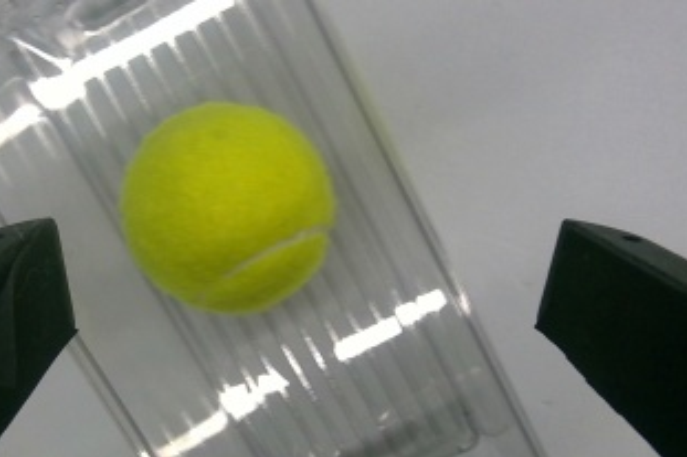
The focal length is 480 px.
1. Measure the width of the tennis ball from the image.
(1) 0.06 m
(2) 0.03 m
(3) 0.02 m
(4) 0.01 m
1
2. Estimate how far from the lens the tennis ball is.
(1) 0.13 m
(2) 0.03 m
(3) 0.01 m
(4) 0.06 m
1
